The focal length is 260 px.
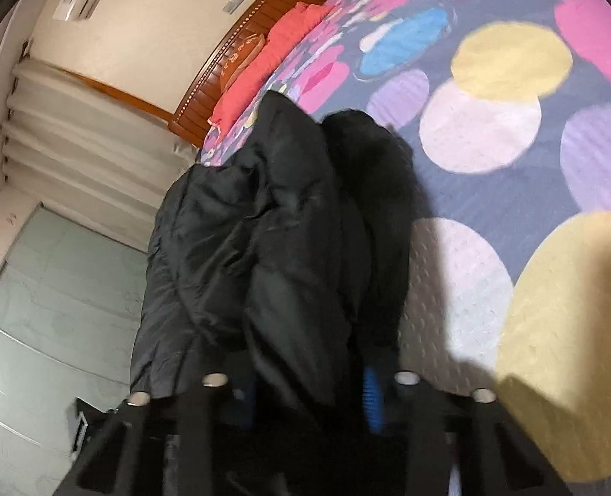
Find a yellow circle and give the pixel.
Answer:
(510, 61)

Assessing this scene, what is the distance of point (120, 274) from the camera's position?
6.557 ft

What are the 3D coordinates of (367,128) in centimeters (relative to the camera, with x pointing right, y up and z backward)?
(3.8, 7.5, -14.8)

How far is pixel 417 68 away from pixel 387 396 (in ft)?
0.782

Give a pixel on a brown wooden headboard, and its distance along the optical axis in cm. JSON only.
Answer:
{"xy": [207, 86], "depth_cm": 140.6}

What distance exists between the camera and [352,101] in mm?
247

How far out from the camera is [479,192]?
0.346 feet

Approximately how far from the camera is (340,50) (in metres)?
0.358

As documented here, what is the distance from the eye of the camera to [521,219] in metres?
0.084

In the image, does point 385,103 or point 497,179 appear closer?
point 497,179

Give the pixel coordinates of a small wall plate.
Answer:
[233,1]

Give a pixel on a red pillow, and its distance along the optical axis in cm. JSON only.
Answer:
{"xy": [282, 46], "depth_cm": 93.5}

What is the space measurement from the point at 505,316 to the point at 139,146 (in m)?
2.132

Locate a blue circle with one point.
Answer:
(402,41)

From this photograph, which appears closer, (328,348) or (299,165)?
(328,348)

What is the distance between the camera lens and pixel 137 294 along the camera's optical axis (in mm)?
2027

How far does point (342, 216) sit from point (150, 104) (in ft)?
6.581

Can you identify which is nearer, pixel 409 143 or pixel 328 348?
pixel 328 348

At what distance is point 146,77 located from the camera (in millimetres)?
1282

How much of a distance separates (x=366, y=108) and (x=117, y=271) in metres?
2.547

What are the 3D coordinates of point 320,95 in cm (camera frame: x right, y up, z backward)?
(2.0, 22.0, -33.4)

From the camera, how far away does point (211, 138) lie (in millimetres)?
1527
